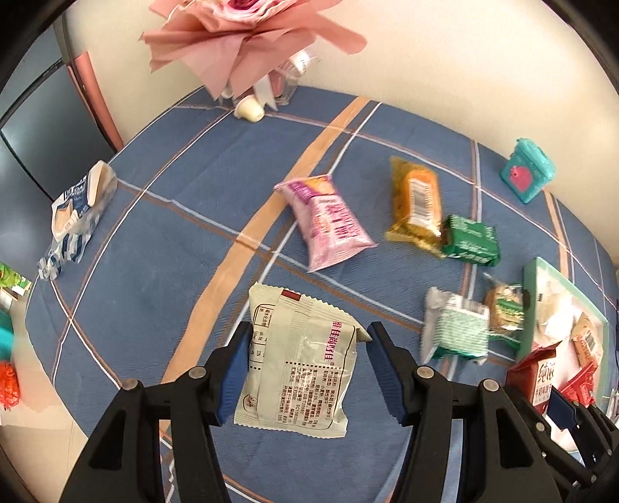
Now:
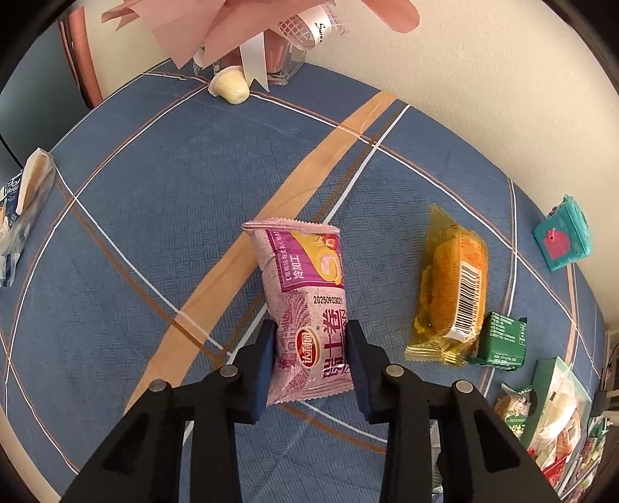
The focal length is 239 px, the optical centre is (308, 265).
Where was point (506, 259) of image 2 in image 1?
[468, 190]
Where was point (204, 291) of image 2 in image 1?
[256, 220]
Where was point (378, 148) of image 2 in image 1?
[356, 134]
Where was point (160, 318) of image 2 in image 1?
[227, 240]
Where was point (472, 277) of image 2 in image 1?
[422, 187]
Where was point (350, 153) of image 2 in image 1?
[338, 140]
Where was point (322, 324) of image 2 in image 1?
[327, 211]
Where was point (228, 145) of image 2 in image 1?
[257, 146]
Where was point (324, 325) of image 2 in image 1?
[328, 211]
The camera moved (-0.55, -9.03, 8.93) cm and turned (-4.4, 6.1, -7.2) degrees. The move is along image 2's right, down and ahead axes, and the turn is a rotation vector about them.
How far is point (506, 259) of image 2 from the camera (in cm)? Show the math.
Match in image 1: (468, 190)
Lens distortion: too large to triangulate
Depth by eye: about 19.0 cm
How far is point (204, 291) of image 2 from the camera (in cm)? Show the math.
Match in image 1: (256, 220)
Lens distortion: too large to triangulate
Depth by eye: about 14.4 cm
